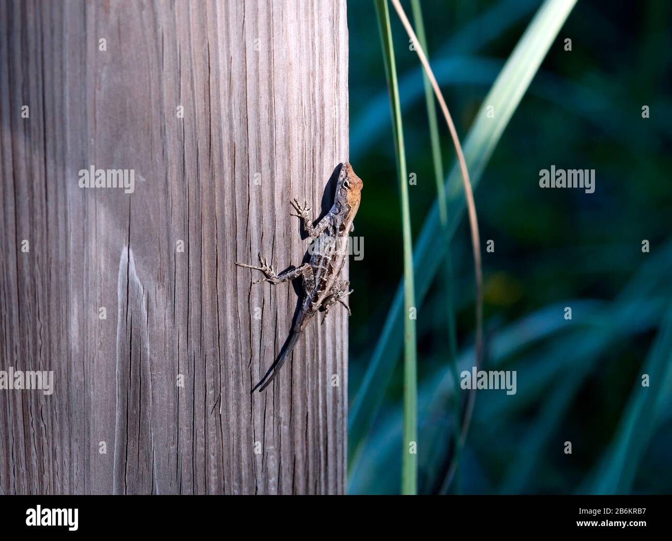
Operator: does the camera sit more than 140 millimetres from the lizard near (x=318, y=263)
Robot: Yes.
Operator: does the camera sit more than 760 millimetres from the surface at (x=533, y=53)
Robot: No.
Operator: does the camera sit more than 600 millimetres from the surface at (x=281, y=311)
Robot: No.
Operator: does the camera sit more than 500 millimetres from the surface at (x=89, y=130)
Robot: No.
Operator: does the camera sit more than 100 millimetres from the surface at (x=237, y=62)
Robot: Yes.
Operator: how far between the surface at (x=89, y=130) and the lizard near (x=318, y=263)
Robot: About 11.1 centimetres.
